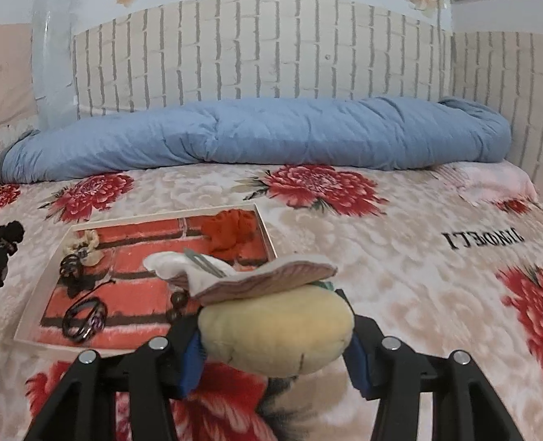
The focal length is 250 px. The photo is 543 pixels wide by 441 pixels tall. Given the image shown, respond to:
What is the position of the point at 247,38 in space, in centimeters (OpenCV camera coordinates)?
(-9.8, -73.7, 82.5)

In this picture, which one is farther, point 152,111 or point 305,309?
point 152,111

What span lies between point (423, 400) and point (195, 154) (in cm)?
68.2

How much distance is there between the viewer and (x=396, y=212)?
44.9cm

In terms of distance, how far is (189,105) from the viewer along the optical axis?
767 millimetres

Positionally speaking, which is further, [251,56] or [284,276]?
[251,56]

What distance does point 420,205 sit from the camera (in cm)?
48.1

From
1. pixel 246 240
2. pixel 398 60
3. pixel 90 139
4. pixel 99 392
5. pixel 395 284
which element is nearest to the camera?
pixel 99 392

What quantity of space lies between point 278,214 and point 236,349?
349mm

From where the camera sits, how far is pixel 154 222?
0.376 m

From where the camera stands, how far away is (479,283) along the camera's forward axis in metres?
0.275

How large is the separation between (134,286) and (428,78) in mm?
1342

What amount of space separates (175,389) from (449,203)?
2.113 ft

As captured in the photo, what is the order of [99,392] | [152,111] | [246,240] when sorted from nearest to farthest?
[99,392] → [246,240] → [152,111]

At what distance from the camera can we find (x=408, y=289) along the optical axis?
27.6cm

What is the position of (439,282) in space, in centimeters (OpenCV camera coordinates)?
(22.9, 8.4, 28.4)

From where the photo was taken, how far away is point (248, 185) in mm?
551

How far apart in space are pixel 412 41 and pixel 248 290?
128.6 centimetres

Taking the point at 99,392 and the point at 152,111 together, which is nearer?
the point at 99,392

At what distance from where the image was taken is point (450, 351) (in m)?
0.194

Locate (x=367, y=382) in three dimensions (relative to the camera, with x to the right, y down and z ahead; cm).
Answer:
(2.9, 4.9, 6.1)

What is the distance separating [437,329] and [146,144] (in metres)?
0.740

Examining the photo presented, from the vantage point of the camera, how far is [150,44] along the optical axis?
79.5 centimetres
